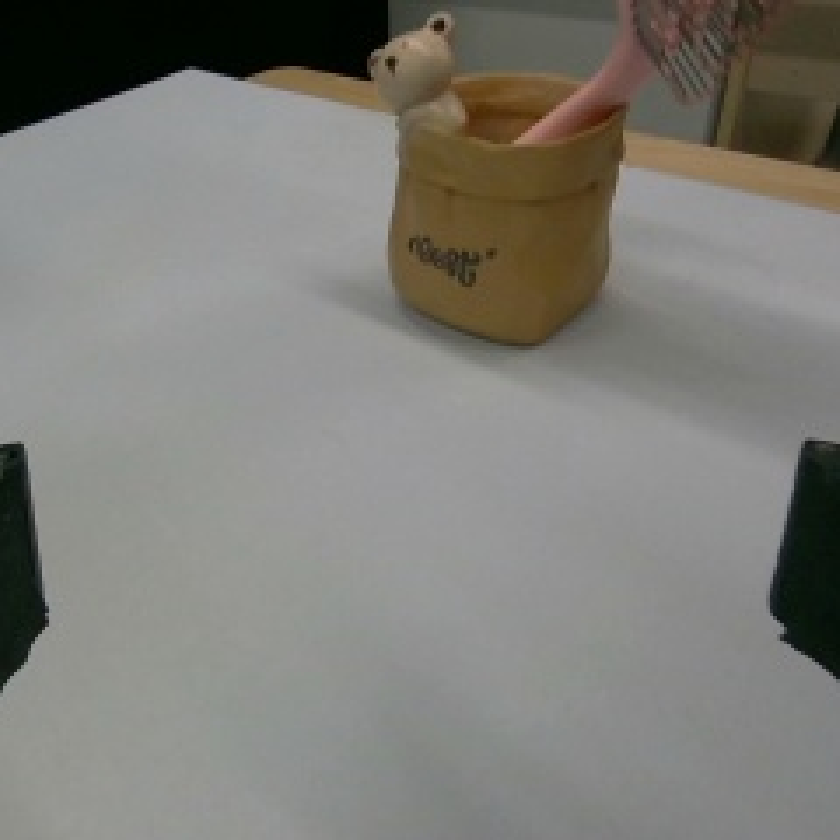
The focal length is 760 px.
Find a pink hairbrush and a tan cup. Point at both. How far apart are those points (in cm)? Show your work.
Pink hairbrush: at (677, 40), depth ~ 21.9 cm
Tan cup: at (498, 232), depth ~ 25.5 cm
Gap across the image ~ 6.5 cm
Depth gap = 25.5 - 21.9 = 3.6 cm
Straight-line distance = sqrt(gap across the image**2 + depth gap**2) = sqrt(6.5**2 + 3.6**2) = 7.4 cm
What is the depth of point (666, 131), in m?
1.382
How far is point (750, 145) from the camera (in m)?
1.414
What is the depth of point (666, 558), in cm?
20.3
